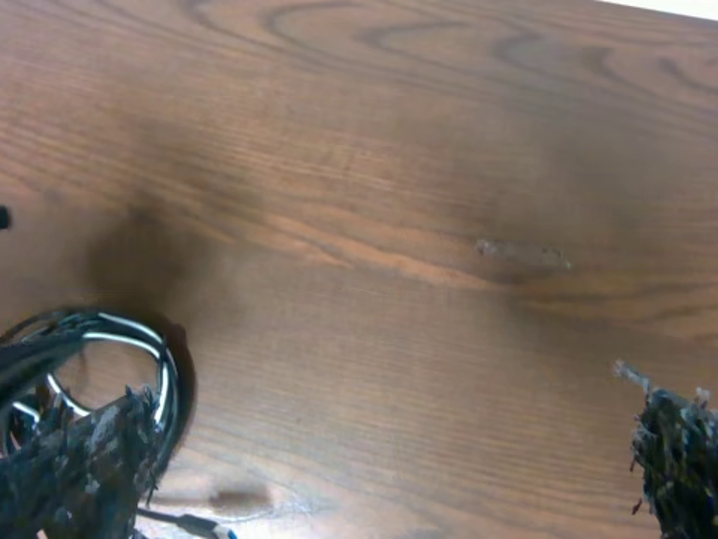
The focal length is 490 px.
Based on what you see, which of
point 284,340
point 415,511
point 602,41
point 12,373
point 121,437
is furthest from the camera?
point 602,41

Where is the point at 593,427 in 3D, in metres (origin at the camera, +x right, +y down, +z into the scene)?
(0.179, 0.120, 0.359)

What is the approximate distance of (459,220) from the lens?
1.380 feet

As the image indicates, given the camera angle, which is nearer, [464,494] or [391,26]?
[464,494]

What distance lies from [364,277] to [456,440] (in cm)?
14.8

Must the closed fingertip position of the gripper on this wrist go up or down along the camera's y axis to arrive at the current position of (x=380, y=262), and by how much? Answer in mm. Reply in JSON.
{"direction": "up", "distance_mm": 40}

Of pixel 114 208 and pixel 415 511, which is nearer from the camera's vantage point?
pixel 415 511

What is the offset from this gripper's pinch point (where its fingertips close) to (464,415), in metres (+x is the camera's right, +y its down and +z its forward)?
(0.076, 0.077, 0.273)

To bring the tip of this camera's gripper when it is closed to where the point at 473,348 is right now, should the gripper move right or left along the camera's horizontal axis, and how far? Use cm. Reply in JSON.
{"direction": "right", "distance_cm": 8.7}

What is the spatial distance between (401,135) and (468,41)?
13.2 centimetres

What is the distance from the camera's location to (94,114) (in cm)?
47.8

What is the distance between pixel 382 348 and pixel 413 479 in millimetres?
100

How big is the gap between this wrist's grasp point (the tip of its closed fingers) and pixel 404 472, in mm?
289

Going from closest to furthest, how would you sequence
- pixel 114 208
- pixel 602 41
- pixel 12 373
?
1. pixel 12 373
2. pixel 114 208
3. pixel 602 41

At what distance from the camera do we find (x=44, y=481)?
73 mm

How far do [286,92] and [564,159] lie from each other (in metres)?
0.272

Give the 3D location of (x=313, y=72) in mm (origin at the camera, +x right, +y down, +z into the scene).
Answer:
(-44, -195, 482)

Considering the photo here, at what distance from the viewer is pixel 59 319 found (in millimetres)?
396

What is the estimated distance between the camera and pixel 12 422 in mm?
378

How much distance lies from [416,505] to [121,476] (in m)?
0.304

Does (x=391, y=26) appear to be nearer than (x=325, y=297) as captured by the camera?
No

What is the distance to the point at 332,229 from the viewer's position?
0.425m

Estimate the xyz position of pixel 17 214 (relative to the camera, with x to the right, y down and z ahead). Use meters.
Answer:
(-0.304, -0.049, 0.446)

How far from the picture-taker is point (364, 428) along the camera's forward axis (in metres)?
0.370

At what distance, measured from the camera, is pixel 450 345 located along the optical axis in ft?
1.268

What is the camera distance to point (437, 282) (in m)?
0.404

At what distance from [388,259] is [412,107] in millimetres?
158
